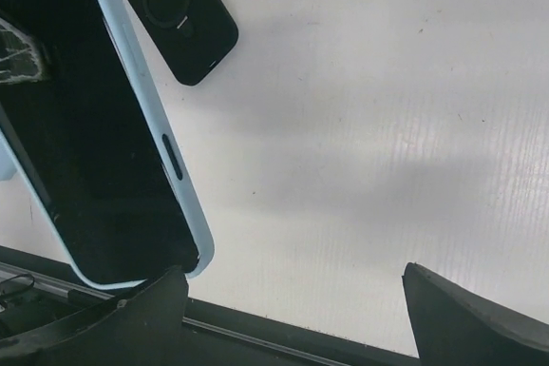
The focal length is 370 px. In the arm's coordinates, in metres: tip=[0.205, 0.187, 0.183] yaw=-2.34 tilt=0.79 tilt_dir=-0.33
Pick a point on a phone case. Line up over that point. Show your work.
Phone case: at (123, 35)
Spot straight below the gripper: (379, 214)
Gap right in the picture ≈ -0.053 m
Gap up in the picture ≈ 0.088 m
Picture right, in the arm's axes = (cos(yaw), sin(yaw)) = (cos(-2.34), sin(-2.34)) = (-0.696, -0.718)
Picture up, in the arm's axes = (-sin(yaw), cos(yaw)) = (0.718, -0.696)
Move = gap right × picture right + gap up × picture up = -0.053 × (-0.696, -0.718) + 0.088 × (0.718, -0.696) = (0.100, -0.023) m
Goal = tip + move = (0.205, 0.187) + (0.100, -0.023) = (0.305, 0.164) m
Length of the move = √(0.100² + (-0.023)²) = 0.103 m
Already lined up (within 0.02 m)? 0.103 ≥ 0.02, so no
